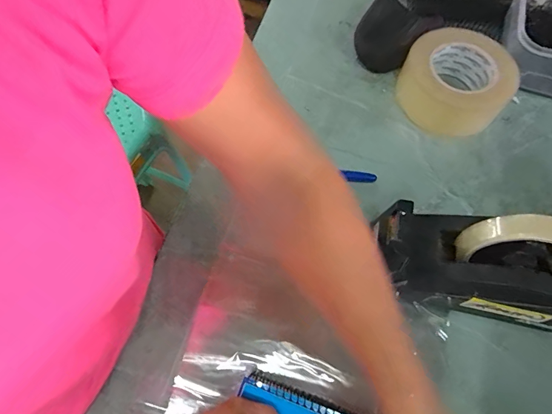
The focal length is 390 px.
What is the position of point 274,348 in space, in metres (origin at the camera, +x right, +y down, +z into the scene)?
(-0.002, 0.144, 0.382)

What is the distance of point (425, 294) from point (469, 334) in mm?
77

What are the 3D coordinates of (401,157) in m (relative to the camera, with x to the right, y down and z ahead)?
(0.154, -0.058, 0.501)

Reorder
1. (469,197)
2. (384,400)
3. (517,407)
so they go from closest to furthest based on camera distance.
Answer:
1. (384,400)
2. (517,407)
3. (469,197)

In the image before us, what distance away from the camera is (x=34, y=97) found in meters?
0.153

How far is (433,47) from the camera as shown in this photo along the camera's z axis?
0.509 metres

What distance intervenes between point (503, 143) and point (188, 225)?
0.407 meters

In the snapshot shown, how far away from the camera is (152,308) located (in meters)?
0.393

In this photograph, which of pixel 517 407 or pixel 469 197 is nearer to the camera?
pixel 517 407

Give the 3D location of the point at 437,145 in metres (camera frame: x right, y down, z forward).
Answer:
(0.201, -0.074, 0.512)

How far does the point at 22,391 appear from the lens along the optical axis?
23.1 cm

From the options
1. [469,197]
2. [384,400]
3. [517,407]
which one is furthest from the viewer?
[469,197]

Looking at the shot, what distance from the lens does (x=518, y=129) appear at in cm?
53.3

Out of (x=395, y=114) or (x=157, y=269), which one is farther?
(x=395, y=114)

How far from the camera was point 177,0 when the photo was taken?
0.183 metres

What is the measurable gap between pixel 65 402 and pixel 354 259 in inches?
10.15

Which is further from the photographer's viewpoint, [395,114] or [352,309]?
[395,114]

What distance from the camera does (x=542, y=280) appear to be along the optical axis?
34.6 cm

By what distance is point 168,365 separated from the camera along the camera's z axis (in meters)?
0.368

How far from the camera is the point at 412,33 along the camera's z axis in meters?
0.540

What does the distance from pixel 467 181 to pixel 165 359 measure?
0.402 metres

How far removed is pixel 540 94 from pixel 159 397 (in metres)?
0.603

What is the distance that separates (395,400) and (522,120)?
17.53 inches
